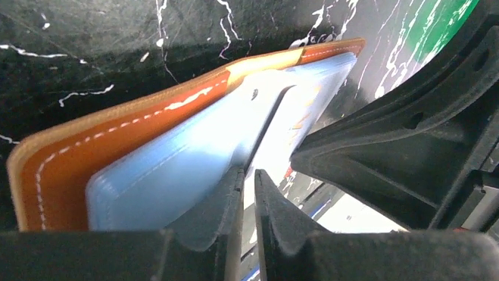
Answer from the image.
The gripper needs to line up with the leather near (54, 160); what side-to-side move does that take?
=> 38 mm left.
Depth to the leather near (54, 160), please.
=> 67 mm.
